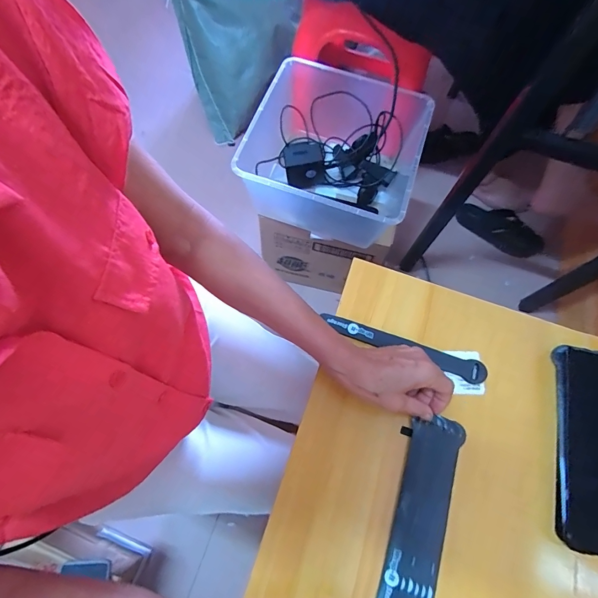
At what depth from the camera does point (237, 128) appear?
45.43 inches

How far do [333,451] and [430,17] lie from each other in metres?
0.791

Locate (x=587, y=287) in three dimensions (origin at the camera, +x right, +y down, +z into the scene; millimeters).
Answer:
(676, -27, 833)

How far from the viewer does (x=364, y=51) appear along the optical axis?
1.138 metres

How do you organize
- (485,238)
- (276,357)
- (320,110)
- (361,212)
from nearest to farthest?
(276,357) < (361,212) < (320,110) < (485,238)

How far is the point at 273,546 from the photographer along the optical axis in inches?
14.43

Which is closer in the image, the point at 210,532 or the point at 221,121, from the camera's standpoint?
the point at 210,532

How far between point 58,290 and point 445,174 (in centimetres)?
118.5

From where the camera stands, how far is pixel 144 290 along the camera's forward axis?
247 millimetres

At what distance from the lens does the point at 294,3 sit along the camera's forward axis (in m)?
1.050

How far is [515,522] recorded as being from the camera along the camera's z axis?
0.364 m

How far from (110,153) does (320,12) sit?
0.856 meters

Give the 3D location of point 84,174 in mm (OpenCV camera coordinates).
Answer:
(-122, -71, 202)

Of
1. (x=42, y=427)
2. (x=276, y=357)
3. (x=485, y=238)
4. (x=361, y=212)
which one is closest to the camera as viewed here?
(x=42, y=427)

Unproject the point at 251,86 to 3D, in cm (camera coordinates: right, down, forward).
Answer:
(-15.0, -67.5, 112.8)

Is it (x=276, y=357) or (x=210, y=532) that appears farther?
(x=210, y=532)

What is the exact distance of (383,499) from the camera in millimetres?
368

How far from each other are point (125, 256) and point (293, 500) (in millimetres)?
312

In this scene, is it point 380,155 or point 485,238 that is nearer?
point 380,155

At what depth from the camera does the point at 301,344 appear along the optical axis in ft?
1.191

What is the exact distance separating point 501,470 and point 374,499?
0.474 ft

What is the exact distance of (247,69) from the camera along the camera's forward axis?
1.120 meters

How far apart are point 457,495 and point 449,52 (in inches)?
32.84
